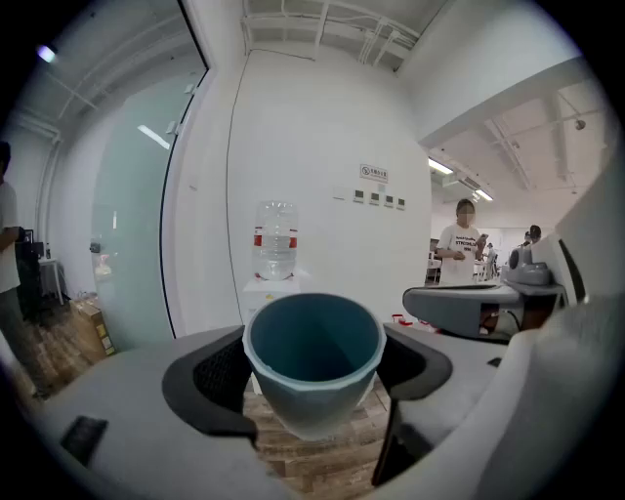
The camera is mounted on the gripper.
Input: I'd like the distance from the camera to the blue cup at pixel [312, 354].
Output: Roughly 10.2 cm.
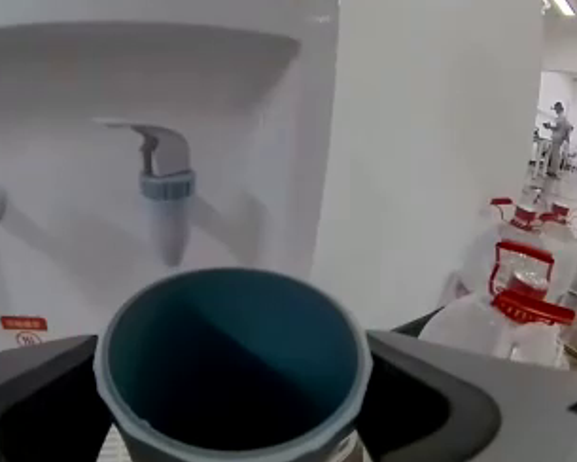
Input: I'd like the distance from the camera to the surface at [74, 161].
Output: Roughly 13.0 cm.
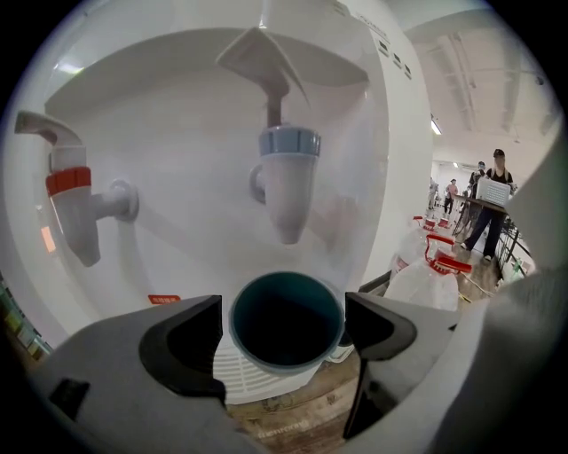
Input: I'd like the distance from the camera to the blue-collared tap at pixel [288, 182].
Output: Roughly 4.8 cm.
